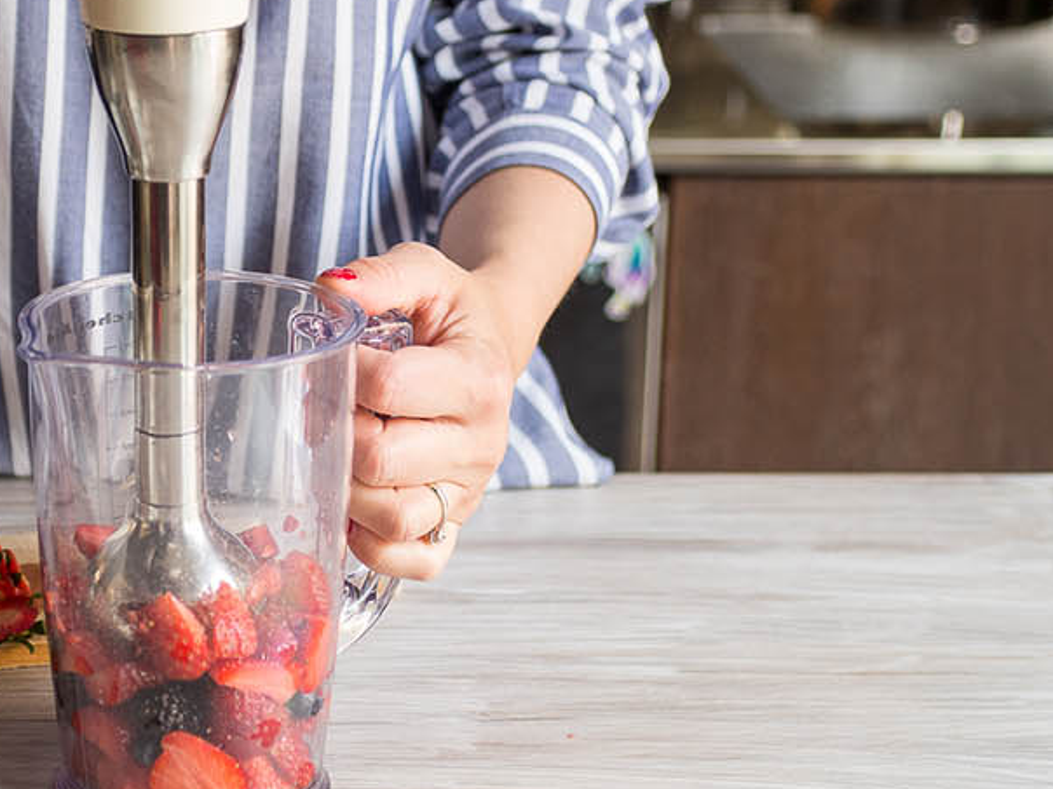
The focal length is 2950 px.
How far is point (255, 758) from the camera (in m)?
1.000
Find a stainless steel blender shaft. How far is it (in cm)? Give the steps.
Position in the image: (168, 284)
Edge pixels: (168, 33), (173, 591)
Span in the image = sqrt((173 - 168)^2 + (591 - 33)^2) = 558 px
Physical span ≈ 18.4 cm
Depth = focal length * physical span / span in the image = 2950 * 18.4 / 558 = 97.3 cm
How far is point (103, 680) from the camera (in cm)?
99.9
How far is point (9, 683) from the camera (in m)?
1.127
